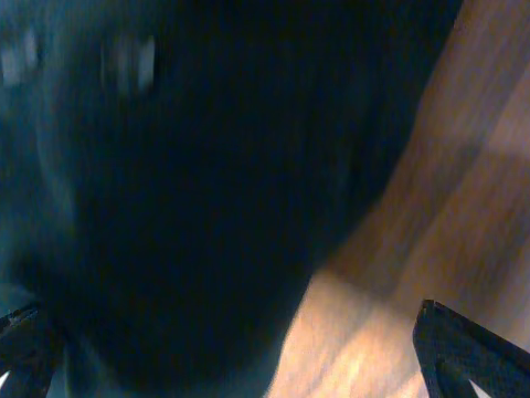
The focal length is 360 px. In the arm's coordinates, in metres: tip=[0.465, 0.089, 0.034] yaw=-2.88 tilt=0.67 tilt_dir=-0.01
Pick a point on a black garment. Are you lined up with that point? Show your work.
Black garment: at (165, 202)
Spot straight below the gripper: (291, 286)
Offset right in the picture: about -0.032 m
Offset up in the picture: about 0.028 m
Picture right, in the arm's axes = (cos(yaw), sin(yaw)) = (cos(-2.88), sin(-2.88)) = (-0.966, -0.259)
Picture up, in the arm's axes = (-sin(yaw), cos(yaw)) = (0.259, -0.966)
Move = offset right * picture right + offset up * picture up = -0.032 * (-0.966, -0.259) + 0.028 * (0.259, -0.966) = (0.038, -0.019) m
Target = tip + move = (0.465, 0.089) + (0.038, -0.019) = (0.503, 0.070) m
Distance to move = sqrt(0.038^2 + (-0.019)^2) = 0.042 m
Lined up (within 0.02 m)? 0.042 >= 0.02, so no
